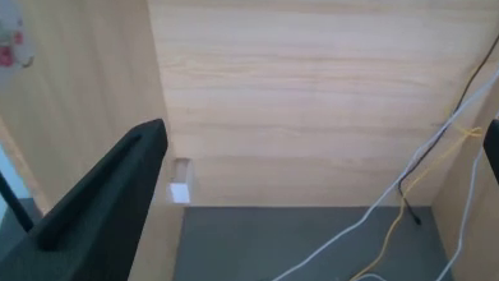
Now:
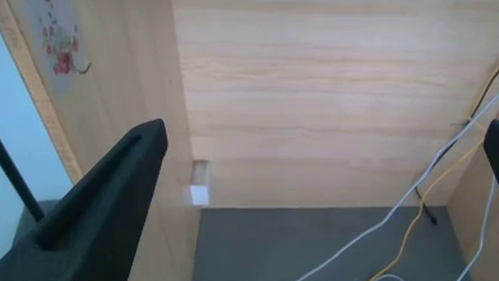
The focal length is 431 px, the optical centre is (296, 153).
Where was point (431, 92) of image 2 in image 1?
[411, 92]
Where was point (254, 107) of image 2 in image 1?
[233, 106]
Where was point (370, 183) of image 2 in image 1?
[353, 182]
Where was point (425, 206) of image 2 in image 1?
[409, 206]
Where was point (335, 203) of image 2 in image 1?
[318, 202]
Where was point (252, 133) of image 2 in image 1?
[232, 131]
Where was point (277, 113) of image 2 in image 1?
[256, 111]
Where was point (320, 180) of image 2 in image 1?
[303, 179]
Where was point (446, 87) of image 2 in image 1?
[425, 87]
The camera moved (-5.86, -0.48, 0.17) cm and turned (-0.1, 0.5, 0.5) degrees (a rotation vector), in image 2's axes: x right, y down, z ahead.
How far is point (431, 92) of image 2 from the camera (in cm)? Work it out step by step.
Same point in image 1: (411, 92)
Lens distortion: small
With the camera's turn undone = (411, 92) rotated by (0.1, -0.5, -0.5) degrees = (406, 90)
Shift in x = 406 - 431 = -25 px
Pixels from centre = 406 - 296 = 110 px
Depth = (focal length * move right - pixels from centre * move ahead) / shift = (431 * (-5.86) - 110 * 0.17) / (-25) = (-2525.66 - 18.7) / (-25) = -2544.36 / (-25) = 101.8 cm
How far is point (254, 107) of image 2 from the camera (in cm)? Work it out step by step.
Same point in image 1: (233, 106)
Lens distortion: small
With the camera's turn undone = (233, 106) rotated by (0.1, -0.5, -0.5) degrees = (229, 106)
Shift in x = 229 - 254 = -25 px
Pixels from centre = 229 - 296 = -67 px
Depth = (focal length * move right - pixels from centre * move ahead) / shift = (431 * (-5.86) - (-67) * 0.17) / (-25) = (-2525.66 - (-11.39)) / (-25) = -2514.27 / (-25) = 100.6 cm
